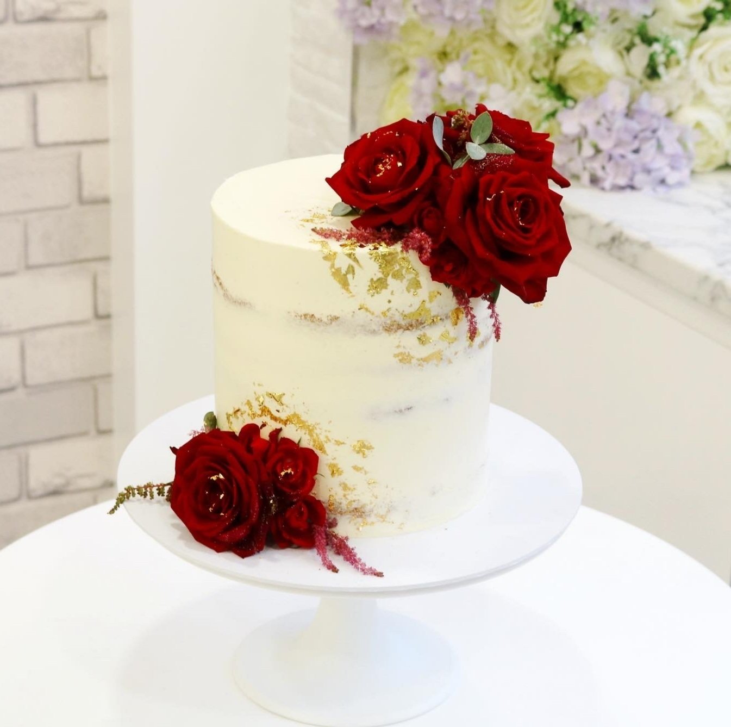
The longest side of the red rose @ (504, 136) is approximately 3.5 inches.
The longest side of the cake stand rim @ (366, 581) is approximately 9.5 inches.
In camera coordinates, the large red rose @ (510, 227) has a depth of 39.8 inches.
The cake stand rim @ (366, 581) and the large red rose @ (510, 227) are 8.4 inches apart.
